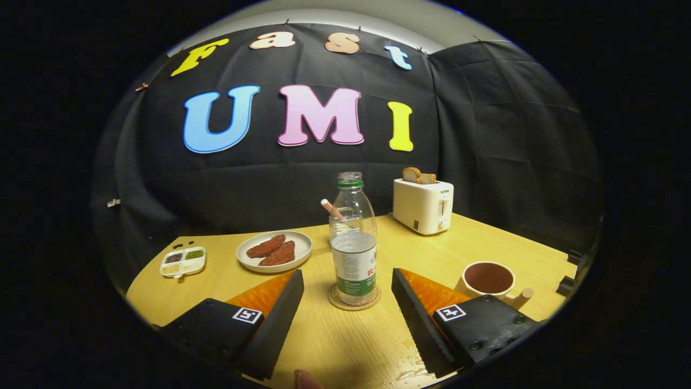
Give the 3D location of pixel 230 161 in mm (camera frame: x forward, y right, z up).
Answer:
(470, -398, 153)

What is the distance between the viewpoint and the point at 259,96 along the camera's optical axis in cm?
46.4

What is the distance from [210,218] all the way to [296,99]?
1.898 feet

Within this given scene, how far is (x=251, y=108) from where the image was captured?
1.516ft

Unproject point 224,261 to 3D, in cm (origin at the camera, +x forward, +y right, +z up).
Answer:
(32.6, -30.6, -16.6)

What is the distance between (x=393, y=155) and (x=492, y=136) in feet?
2.043

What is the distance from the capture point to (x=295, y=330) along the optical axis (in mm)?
161

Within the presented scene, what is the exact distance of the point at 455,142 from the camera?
0.888 metres

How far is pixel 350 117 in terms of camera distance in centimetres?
63.7

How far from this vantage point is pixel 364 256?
0.201 metres

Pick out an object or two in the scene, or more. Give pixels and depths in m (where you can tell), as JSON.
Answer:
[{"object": "pale wooden table", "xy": [346, 346]}, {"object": "wooden handle", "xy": [523, 297]}, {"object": "round cork coaster", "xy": [354, 307], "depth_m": 0.215}]

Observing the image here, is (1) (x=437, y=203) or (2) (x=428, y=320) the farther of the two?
(1) (x=437, y=203)

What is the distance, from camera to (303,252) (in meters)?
0.384

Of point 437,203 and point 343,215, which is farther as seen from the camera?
point 437,203

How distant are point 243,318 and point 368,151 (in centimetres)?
72.7

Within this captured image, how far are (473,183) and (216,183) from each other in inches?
47.80

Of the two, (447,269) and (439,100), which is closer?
(447,269)

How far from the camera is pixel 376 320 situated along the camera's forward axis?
0.188 metres
